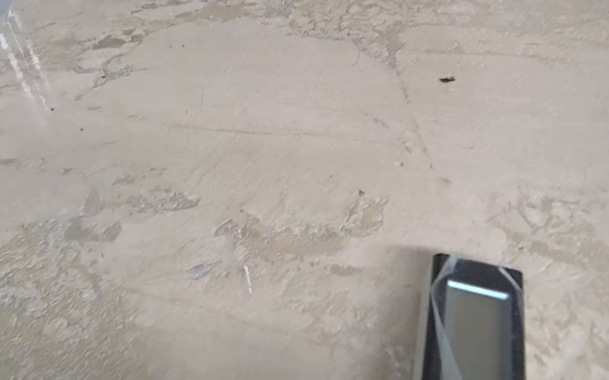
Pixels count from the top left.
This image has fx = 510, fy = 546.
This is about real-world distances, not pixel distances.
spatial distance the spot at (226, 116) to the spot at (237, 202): 2.2 in
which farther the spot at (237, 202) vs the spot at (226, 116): The spot at (226, 116)
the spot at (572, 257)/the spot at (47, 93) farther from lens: The spot at (47, 93)
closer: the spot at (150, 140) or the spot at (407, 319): The spot at (407, 319)
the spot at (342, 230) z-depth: 8.5 in
